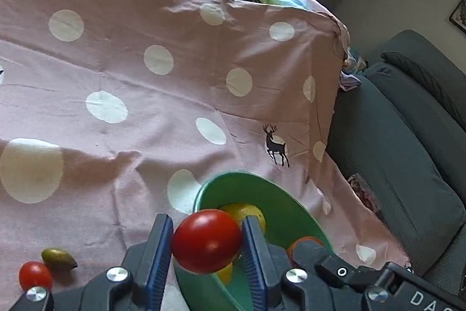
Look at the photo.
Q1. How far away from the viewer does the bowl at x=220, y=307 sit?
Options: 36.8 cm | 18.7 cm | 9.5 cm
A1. 18.7 cm

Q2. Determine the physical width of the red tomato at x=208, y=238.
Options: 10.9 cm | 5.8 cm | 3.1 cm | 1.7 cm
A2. 3.1 cm

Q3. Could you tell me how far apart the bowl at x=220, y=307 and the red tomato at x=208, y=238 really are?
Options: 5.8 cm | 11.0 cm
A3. 11.0 cm

